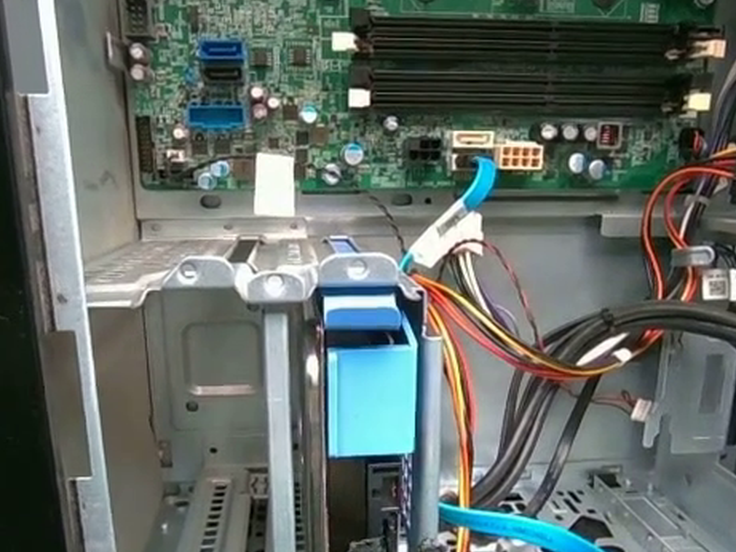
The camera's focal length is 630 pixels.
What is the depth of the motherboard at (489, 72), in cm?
26.4
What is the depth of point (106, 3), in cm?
23.6
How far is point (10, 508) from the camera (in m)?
0.127
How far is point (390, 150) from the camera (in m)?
0.267
